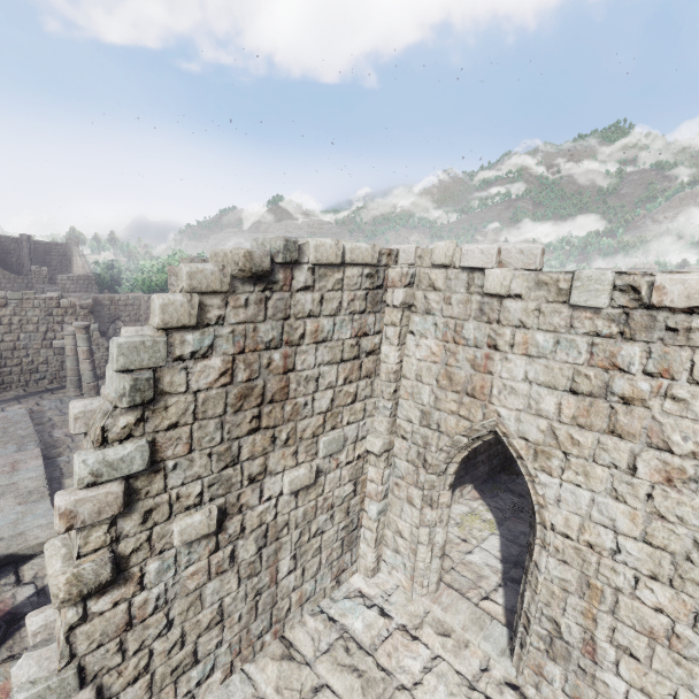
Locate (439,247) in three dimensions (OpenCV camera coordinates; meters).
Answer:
(1.55, -1.75, 6.26)

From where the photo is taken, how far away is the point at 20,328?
1834cm

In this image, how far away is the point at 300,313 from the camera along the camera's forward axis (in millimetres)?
5615

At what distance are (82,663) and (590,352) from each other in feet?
23.9

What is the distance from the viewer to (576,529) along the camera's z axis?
17.1 feet

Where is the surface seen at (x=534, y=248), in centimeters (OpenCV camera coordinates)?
(284, -155, 562)

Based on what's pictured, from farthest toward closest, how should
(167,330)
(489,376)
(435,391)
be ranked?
(435,391)
(489,376)
(167,330)

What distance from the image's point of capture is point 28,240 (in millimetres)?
48237

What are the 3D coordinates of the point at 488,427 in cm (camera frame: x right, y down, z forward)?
(224, 125, 592)

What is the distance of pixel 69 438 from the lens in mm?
13730

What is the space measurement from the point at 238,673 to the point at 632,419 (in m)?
7.06

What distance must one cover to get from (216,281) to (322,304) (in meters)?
1.74

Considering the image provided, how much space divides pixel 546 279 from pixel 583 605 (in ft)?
15.4

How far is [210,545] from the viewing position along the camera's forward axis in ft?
17.5

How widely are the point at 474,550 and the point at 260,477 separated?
6156mm

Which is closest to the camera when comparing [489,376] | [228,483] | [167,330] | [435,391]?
[167,330]

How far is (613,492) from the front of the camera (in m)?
4.82

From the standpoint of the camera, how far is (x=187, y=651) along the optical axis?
210 inches

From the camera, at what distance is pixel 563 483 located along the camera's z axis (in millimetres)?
5256

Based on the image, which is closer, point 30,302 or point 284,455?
point 284,455

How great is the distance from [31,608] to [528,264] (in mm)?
10818

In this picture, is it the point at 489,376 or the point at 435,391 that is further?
the point at 435,391

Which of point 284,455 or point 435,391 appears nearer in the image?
point 284,455
